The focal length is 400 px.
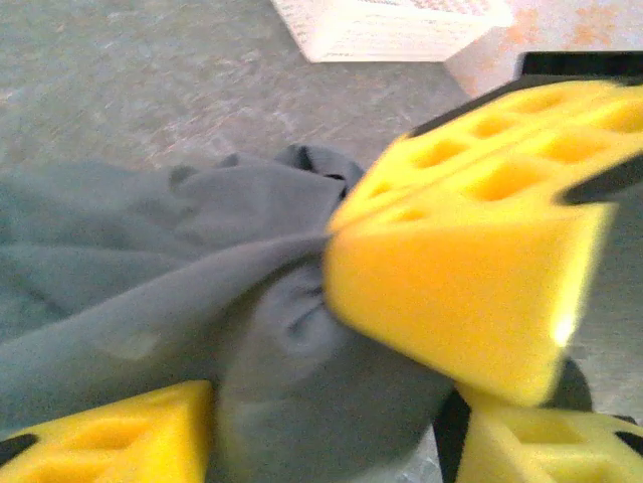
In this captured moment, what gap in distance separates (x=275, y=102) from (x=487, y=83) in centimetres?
40.9

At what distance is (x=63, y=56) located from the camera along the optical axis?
1.110 ft

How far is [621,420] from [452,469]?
3.4cm

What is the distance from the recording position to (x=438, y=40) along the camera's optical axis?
1.730 feet

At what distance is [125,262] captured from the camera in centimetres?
23.2

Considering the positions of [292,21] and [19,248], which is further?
[292,21]

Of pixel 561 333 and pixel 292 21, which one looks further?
pixel 292 21

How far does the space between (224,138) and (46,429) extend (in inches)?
13.17

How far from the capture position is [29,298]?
21.7 centimetres

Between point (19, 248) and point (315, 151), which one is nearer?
point (19, 248)

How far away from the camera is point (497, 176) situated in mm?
65

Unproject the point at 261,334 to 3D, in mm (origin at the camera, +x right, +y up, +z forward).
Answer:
(-10, -17, 72)

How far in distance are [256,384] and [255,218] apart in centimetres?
21.8

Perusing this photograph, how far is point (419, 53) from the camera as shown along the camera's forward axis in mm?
554

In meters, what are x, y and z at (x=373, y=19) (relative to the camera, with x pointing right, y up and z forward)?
(0.060, 0.236, 0.415)

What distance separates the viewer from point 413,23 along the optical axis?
0.451m

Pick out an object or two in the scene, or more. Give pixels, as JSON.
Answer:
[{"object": "cloth", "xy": [201, 261]}]

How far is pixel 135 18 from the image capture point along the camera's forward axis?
394mm
